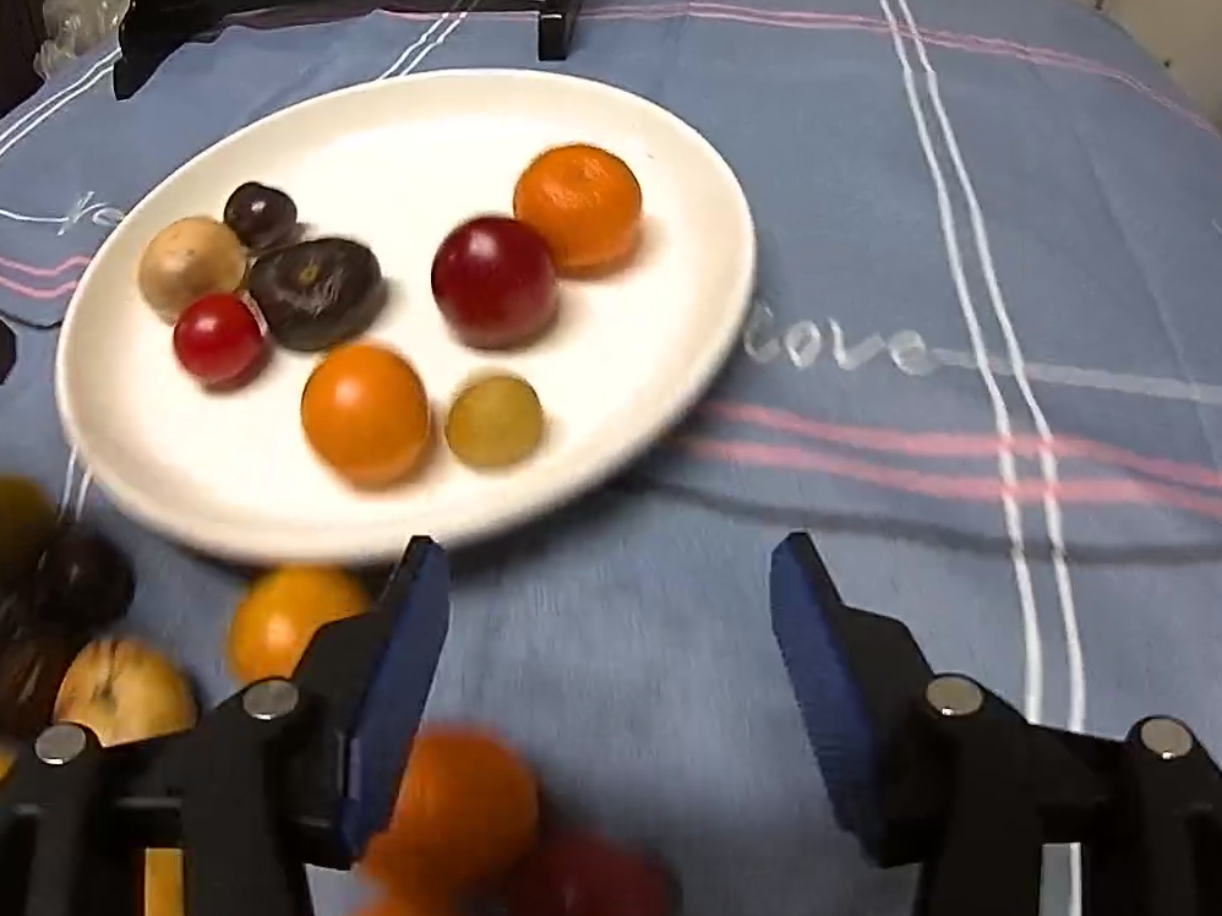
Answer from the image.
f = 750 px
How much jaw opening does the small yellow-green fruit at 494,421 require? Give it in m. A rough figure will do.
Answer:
I'd put it at 0.03 m.
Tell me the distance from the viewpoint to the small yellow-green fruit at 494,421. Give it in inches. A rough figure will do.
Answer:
I'd estimate 8 in.
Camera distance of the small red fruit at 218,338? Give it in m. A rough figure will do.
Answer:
0.22 m, roughly.
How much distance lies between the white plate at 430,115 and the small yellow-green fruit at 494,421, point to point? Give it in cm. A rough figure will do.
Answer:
It comes to 19 cm.
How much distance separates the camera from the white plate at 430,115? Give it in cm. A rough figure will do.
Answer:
Estimated at 33 cm.
